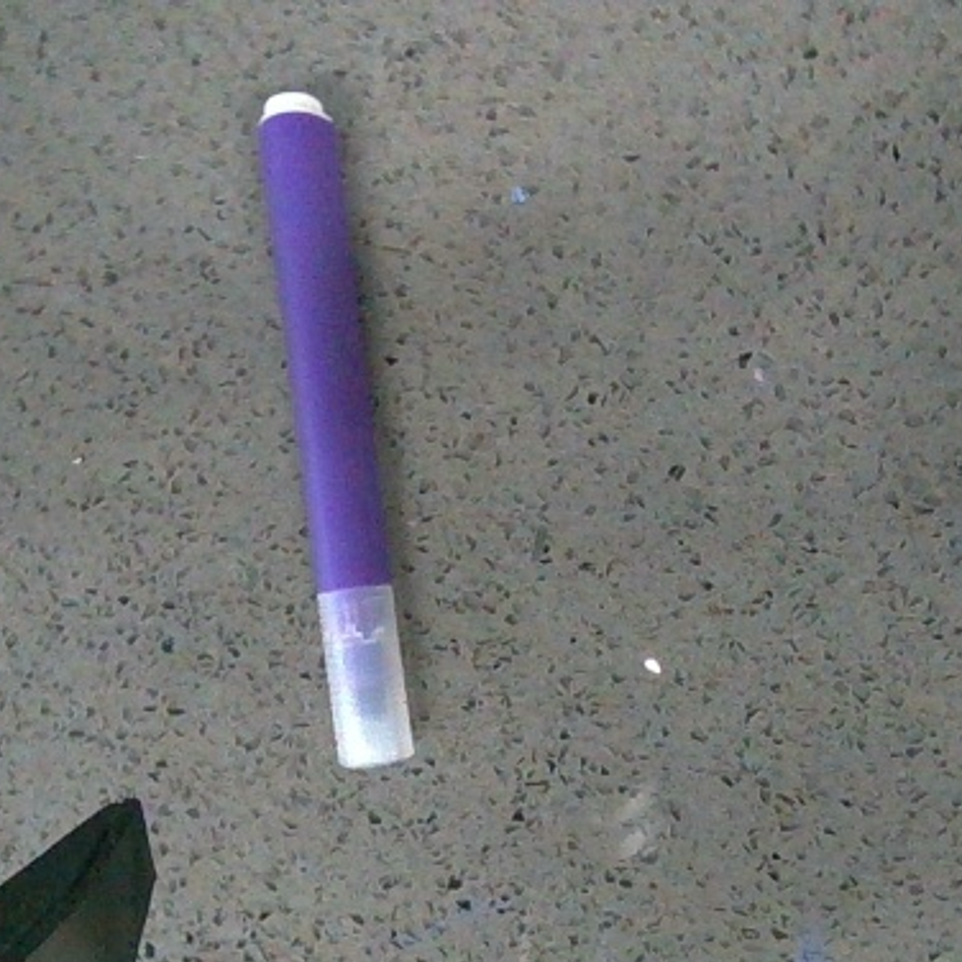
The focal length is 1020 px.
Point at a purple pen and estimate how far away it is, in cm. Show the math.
Pixel: (315, 269)
Edge pixels: (293, 94), (378, 764)
Apparent span = √((378 - 293)² + (764 - 94)²) = 675 px
Actual span ≈ 13.0 cm
Depth = focal length · actual span / apparent span = 1020 · 13.0 / 675 = 19.6 cm
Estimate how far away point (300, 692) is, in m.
0.209
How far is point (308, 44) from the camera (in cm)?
20.6
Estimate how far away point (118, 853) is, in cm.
9.3
